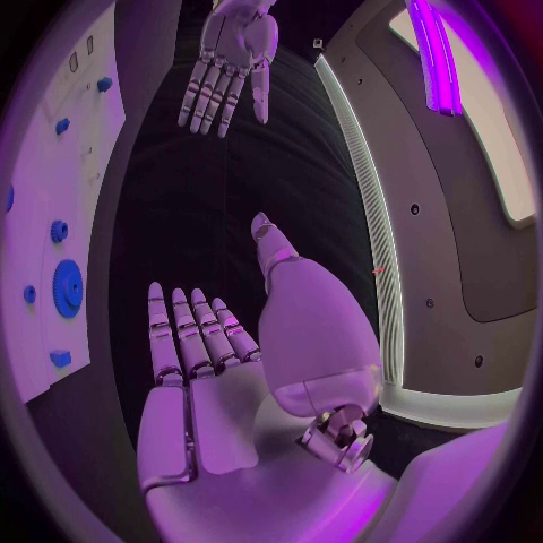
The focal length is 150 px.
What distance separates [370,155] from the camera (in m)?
0.969

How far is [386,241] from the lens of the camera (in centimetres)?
91.1
